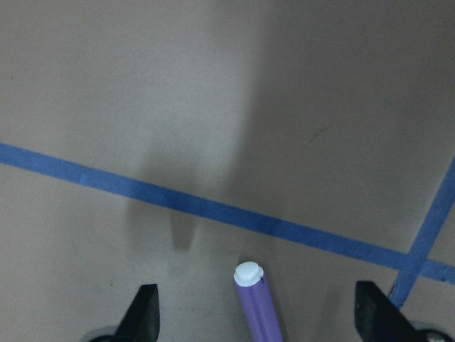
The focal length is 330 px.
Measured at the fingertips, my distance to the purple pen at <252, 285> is 0.1 inches.
